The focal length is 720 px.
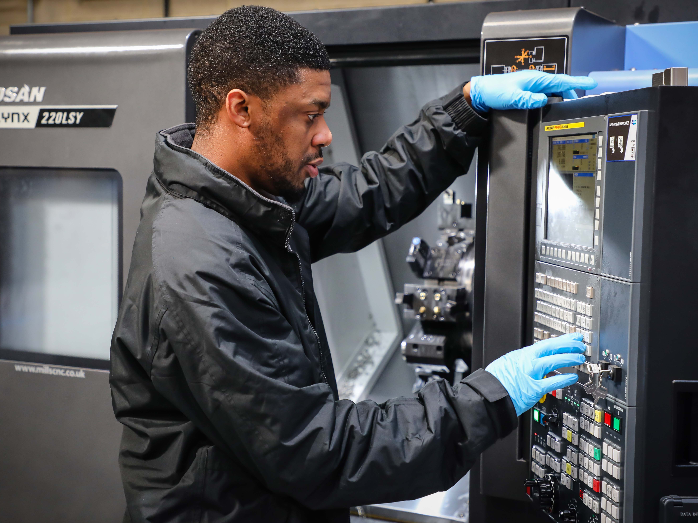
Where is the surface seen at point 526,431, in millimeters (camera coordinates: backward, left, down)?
(-1545, -376, 361)

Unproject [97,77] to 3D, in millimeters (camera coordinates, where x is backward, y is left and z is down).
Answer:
(-1898, 673, -494)

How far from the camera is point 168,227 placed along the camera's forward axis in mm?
1204

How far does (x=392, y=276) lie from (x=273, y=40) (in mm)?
2323

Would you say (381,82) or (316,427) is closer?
(316,427)

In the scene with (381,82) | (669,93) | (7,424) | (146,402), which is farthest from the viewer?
(381,82)

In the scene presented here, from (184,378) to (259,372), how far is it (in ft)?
0.49

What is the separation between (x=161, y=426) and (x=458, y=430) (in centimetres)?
52

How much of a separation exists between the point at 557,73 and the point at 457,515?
162 centimetres

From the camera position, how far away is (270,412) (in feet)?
3.66

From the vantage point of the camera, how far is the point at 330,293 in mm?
3154

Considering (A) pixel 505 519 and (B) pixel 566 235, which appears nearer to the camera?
(B) pixel 566 235

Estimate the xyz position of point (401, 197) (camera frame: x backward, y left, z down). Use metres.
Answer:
(-1.70, -0.12, -0.15)

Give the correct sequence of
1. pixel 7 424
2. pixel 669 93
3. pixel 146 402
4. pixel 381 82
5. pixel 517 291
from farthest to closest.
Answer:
pixel 381 82, pixel 7 424, pixel 517 291, pixel 146 402, pixel 669 93

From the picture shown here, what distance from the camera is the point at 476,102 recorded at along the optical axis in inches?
61.1

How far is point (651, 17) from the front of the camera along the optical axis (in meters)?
1.89

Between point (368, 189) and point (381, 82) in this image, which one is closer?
point (368, 189)

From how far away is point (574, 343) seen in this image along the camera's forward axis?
1.26 metres

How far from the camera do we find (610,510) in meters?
1.20

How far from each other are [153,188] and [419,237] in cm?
194

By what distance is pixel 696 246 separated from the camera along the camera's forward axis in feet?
3.62

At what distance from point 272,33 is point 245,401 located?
2.06ft

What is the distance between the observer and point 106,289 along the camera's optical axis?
2.05m
